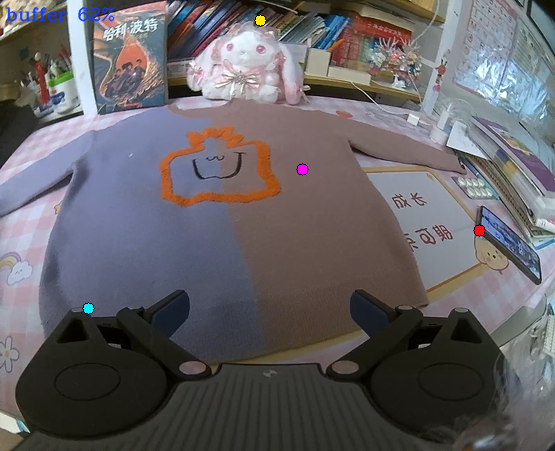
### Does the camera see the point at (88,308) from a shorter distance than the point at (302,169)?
Yes

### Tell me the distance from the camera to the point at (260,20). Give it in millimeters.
467

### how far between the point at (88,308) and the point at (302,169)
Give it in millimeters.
273

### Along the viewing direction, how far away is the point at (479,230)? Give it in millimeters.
279

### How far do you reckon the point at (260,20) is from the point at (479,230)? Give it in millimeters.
623

